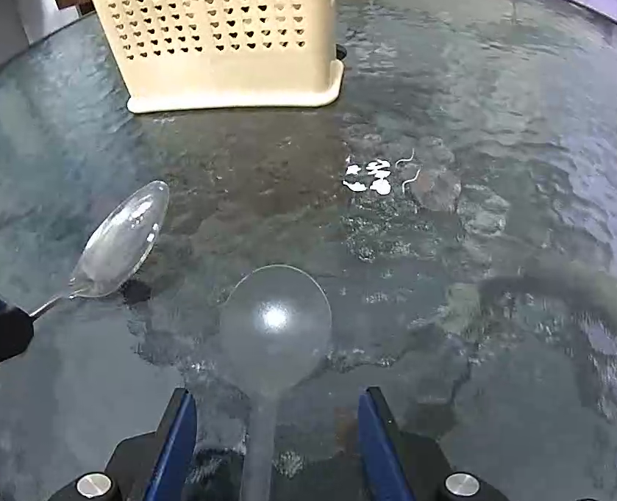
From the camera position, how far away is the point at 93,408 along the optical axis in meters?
0.140

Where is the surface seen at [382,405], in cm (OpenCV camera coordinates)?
(1.9, 3.8, 10.8)

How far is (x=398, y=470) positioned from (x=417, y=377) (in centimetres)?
6.2

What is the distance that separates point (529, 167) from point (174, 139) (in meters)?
0.194

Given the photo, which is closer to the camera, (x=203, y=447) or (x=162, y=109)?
(x=203, y=447)

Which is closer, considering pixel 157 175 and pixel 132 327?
pixel 132 327

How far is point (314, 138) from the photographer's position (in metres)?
0.235

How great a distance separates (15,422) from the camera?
13.5 centimetres

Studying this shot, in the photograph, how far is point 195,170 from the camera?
0.738ft

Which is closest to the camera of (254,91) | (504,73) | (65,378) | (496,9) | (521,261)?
(65,378)

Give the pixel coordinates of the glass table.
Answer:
(570, 175)

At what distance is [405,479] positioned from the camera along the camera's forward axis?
80 mm

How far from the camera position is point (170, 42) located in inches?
9.14

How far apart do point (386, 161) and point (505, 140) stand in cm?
7.3

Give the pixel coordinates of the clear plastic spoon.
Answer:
(268, 366)

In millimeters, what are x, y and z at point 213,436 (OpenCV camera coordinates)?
(-29, 59, 132)

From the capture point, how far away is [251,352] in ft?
0.501

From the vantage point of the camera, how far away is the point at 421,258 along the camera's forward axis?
0.177 m

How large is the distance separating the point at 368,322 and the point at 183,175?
4.87 inches
